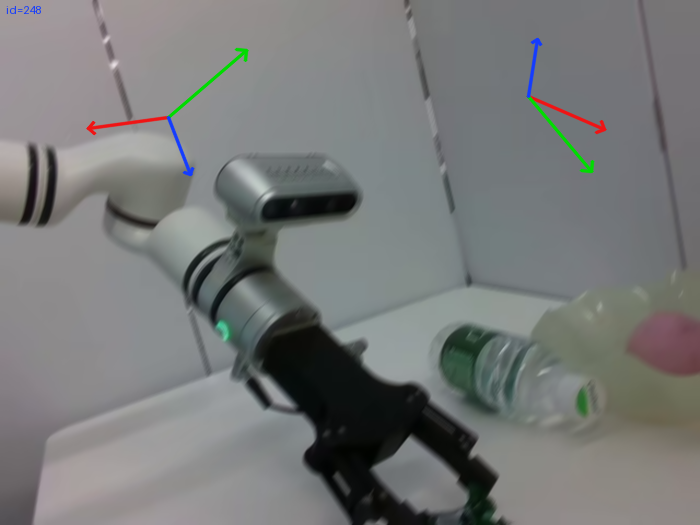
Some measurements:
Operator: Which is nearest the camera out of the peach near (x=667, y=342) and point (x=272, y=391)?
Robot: peach near (x=667, y=342)
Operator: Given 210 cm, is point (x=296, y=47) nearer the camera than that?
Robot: yes
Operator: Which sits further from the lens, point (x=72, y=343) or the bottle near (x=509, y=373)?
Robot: point (x=72, y=343)
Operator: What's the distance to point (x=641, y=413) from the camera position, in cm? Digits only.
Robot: 47.3
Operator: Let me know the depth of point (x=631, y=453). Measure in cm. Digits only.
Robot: 43.5
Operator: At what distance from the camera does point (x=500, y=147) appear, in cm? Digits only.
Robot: 82.7
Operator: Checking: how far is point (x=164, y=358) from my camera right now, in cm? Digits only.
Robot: 85.0
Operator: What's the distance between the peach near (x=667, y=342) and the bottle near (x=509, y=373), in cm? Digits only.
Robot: 12.0
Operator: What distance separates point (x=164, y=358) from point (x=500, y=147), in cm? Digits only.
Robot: 50.2
